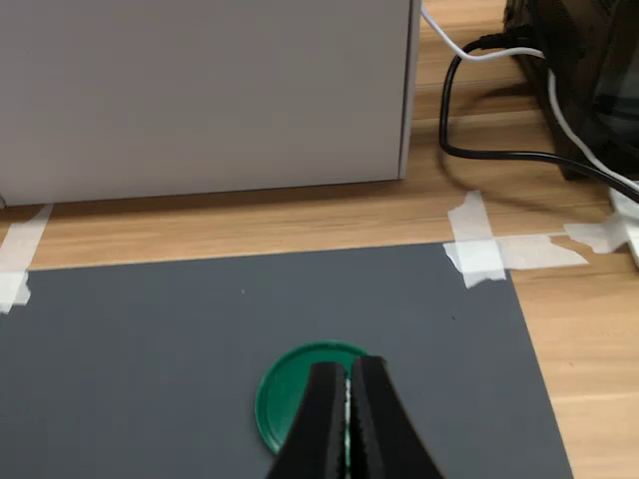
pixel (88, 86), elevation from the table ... 12.0 cm
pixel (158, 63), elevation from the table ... 13.4 cm
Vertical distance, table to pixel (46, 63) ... 14.0 cm
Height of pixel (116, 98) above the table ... 10.7 cm
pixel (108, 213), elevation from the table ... 0.0 cm
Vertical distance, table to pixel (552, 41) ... 7.8 cm
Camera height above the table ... 35.9 cm
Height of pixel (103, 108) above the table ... 9.9 cm
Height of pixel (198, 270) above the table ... 0.0 cm
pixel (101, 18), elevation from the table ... 17.1 cm
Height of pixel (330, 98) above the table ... 9.4 cm
